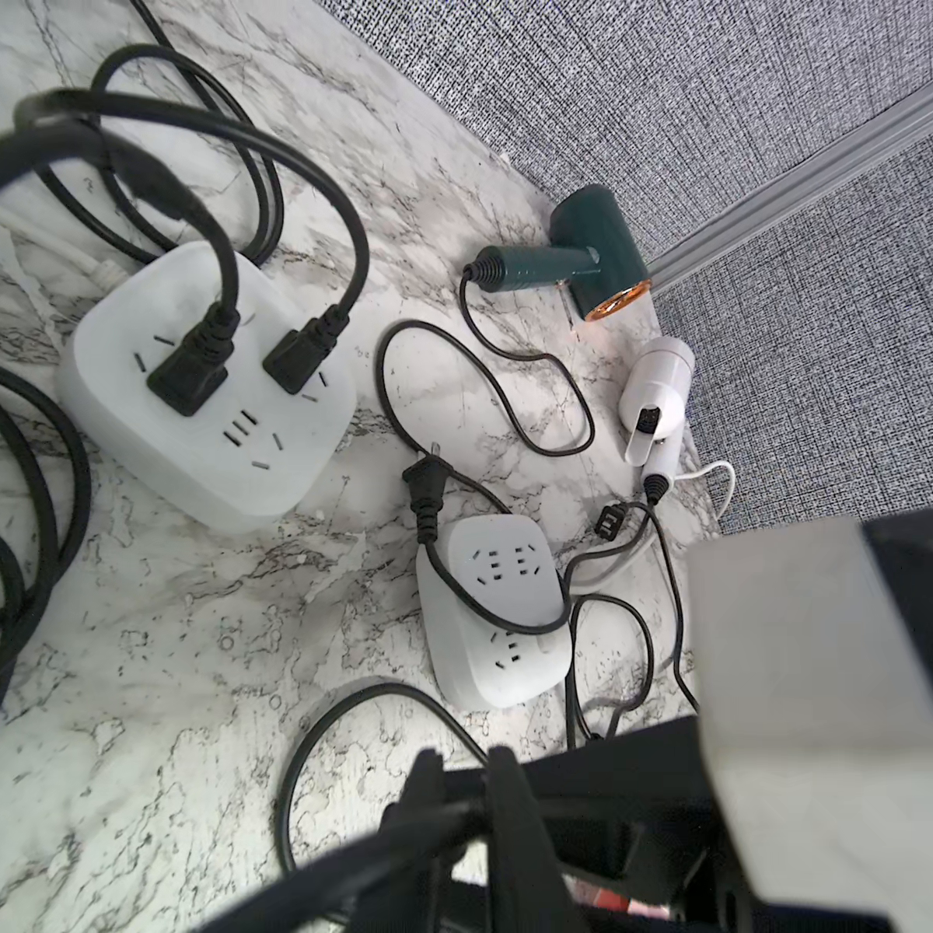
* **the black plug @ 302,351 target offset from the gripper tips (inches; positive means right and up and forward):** -2, 1, 6
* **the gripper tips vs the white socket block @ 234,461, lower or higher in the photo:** lower
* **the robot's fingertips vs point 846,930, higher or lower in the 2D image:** higher
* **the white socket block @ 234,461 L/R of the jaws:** left
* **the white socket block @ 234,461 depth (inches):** 8
